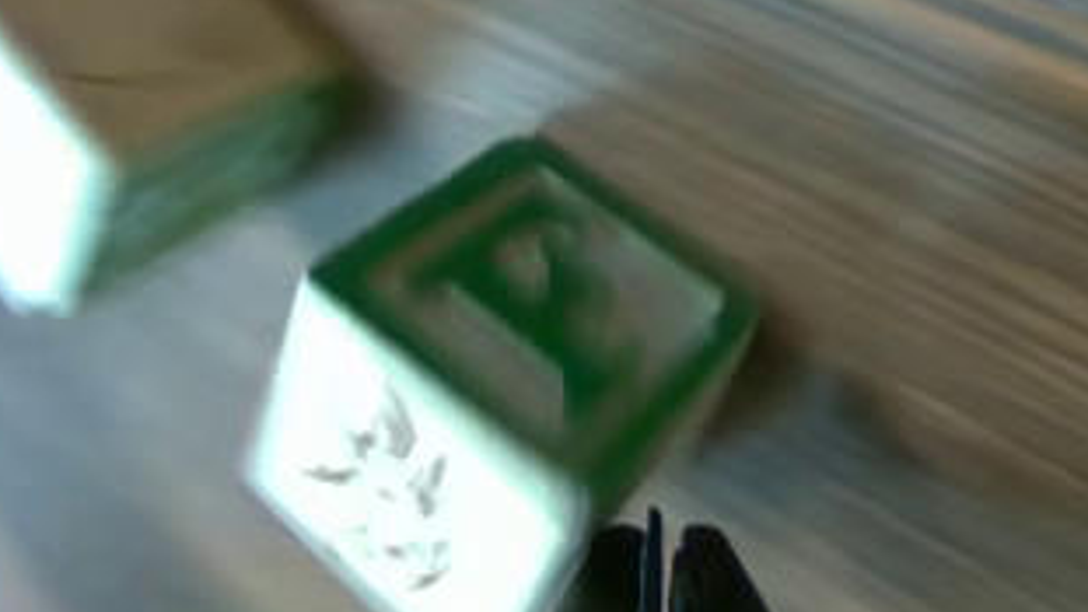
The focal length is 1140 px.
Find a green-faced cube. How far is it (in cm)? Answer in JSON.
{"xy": [523, 326], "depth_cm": 9.3}
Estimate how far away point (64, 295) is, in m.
0.12
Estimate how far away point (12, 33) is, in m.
0.10
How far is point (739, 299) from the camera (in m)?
0.10
